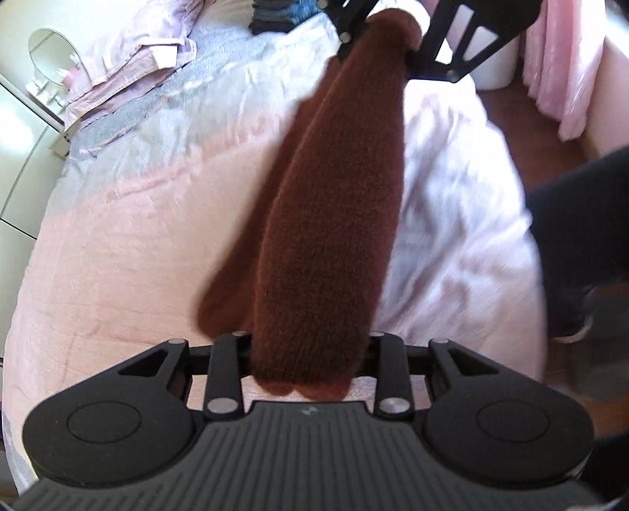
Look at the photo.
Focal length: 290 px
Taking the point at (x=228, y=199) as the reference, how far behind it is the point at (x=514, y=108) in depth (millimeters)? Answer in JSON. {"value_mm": 453}
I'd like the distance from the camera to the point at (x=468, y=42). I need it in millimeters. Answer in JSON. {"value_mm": 135}
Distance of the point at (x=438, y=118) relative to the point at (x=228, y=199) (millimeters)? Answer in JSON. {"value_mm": 293}
